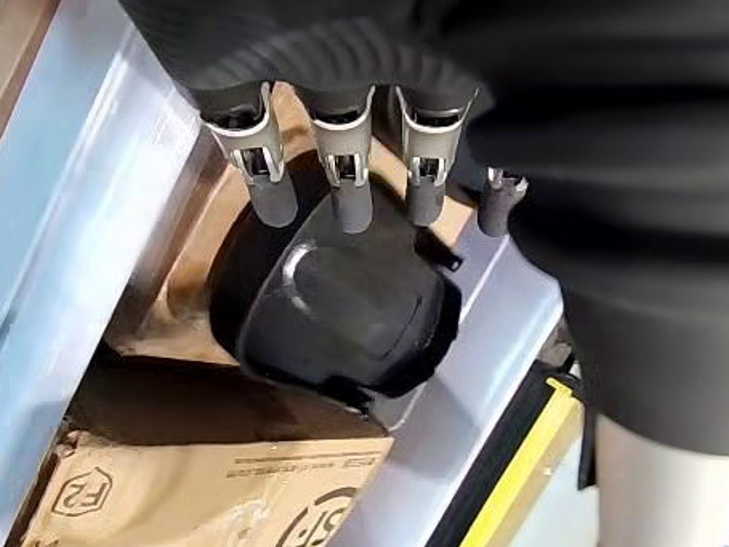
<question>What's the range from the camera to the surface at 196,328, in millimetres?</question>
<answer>355</answer>
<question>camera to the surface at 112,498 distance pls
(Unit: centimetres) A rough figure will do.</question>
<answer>25</answer>
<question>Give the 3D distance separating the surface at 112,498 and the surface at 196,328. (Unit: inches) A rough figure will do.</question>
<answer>5</answer>
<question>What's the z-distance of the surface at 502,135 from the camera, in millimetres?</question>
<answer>62</answer>
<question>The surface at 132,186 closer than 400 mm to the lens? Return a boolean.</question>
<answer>True</answer>
